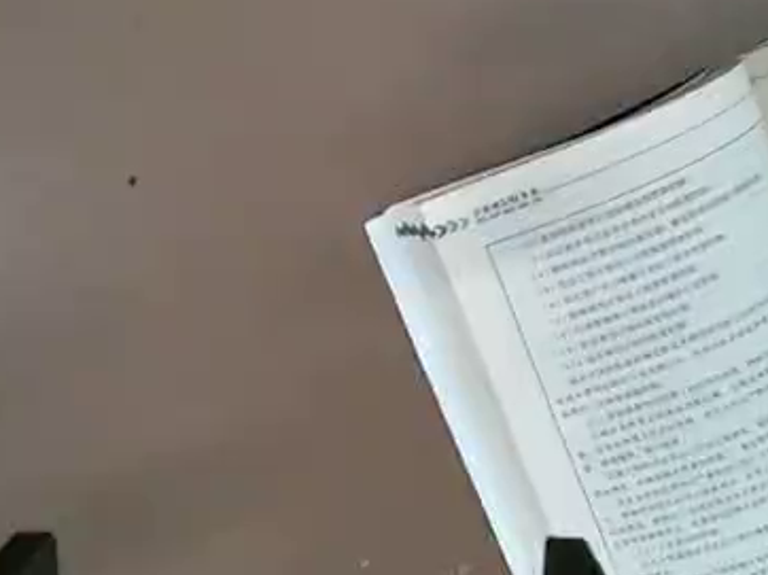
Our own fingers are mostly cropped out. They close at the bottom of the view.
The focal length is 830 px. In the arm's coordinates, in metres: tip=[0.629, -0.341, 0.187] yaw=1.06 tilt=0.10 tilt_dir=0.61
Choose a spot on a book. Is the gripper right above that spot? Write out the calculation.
Book: at (716, 327)
Going straight down, the gripper lands at: (295, 325)
Error right in the image ≈ 0.161 m
Error up in the image ≈ 0.004 m
Image right, in the arm's axes = (cos(yaw), sin(yaw)) = (cos(1.06), sin(1.06)) = (0.489, 0.872)
Image up, in the arm's axes = (-sin(yaw), cos(yaw)) = (-0.872, 0.489)
Move = error right · image right + error up · image up = 0.161 · (0.489, 0.872) + 0.004 · (-0.872, 0.489) = (0.075, 0.142) m
Target = tip + move = (0.629, -0.341) + (0.075, 0.142) = (0.704, -0.199) m
Distance to move = √(0.075² + 0.142²) = 0.161 m
Lined up (within 0.02 m)? 0.161 ≥ 0.02, so no
